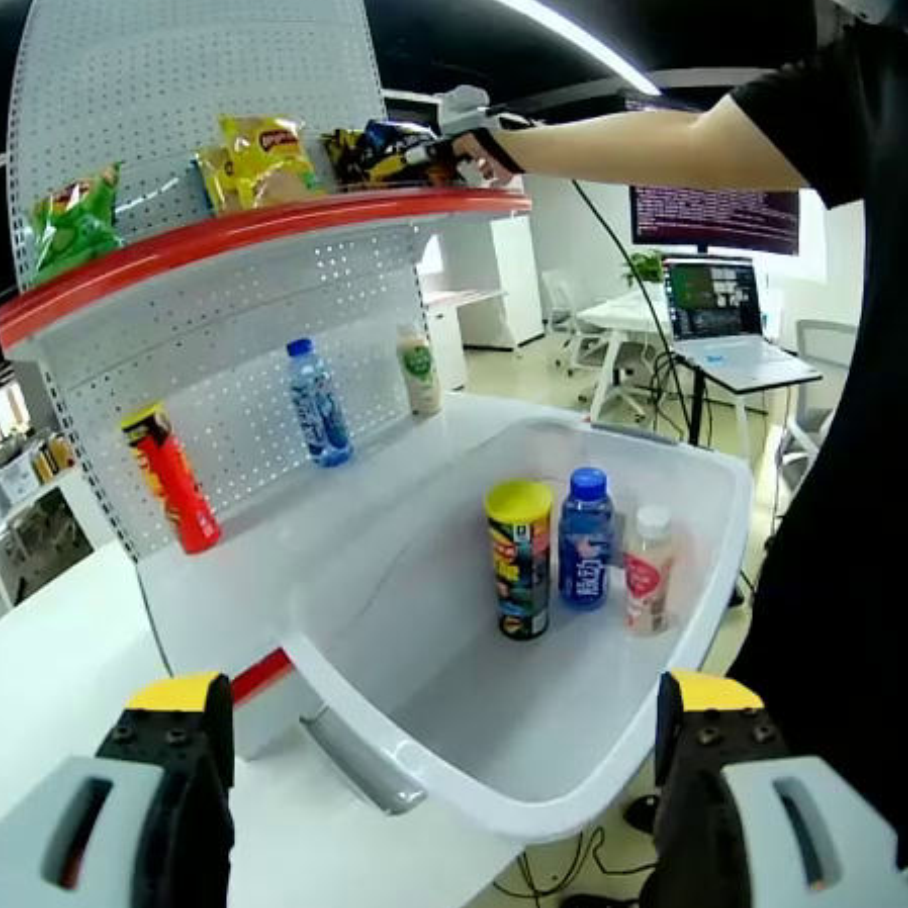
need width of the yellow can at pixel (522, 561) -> About 6.0 centimeters
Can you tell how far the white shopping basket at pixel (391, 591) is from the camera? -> About 42.5 centimeters
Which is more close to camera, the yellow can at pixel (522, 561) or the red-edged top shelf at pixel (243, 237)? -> The red-edged top shelf
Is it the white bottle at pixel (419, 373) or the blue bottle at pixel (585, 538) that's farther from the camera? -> The white bottle
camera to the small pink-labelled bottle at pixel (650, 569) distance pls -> About 42.0 centimeters
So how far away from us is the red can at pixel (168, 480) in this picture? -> About 46.8 centimeters
